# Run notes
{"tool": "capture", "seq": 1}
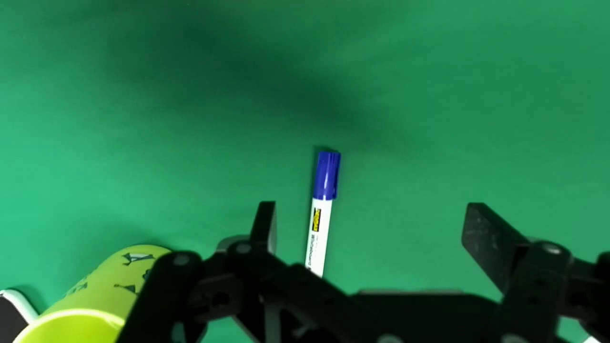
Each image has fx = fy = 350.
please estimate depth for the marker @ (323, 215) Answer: 11 inches
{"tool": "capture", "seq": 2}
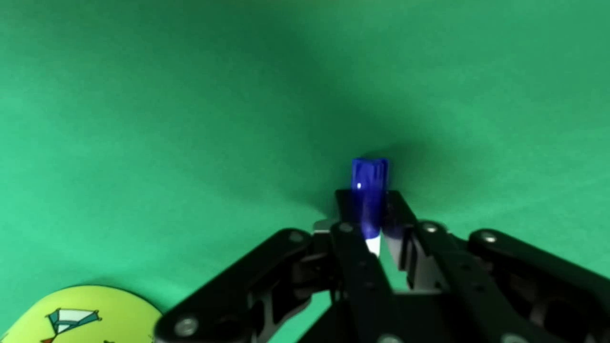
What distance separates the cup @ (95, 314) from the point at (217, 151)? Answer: 4 inches
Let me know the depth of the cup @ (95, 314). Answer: 7 inches
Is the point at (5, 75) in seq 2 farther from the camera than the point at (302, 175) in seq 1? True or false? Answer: false
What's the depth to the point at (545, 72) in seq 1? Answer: 11 inches
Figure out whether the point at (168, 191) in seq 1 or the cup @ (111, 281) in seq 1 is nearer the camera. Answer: the cup @ (111, 281) in seq 1
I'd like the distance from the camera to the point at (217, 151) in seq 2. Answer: 6 inches
